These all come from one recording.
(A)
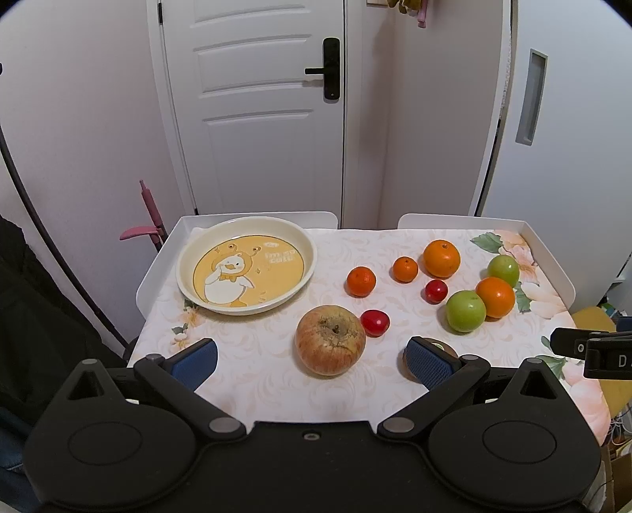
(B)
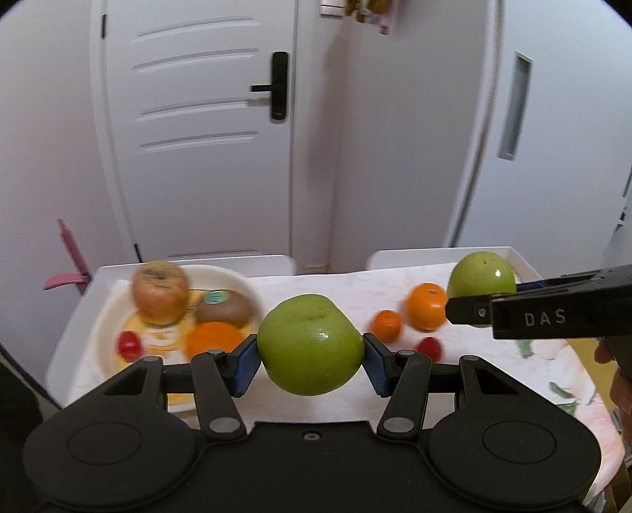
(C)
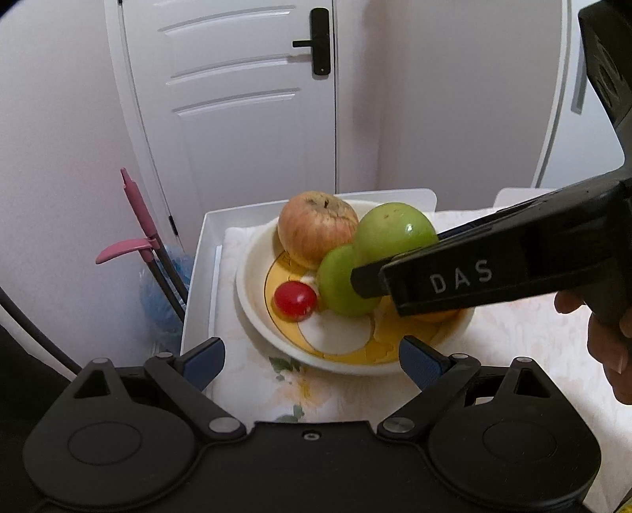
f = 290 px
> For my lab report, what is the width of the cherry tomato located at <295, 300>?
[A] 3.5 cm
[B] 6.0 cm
A
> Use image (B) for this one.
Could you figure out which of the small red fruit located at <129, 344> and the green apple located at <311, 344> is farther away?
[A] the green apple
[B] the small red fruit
B
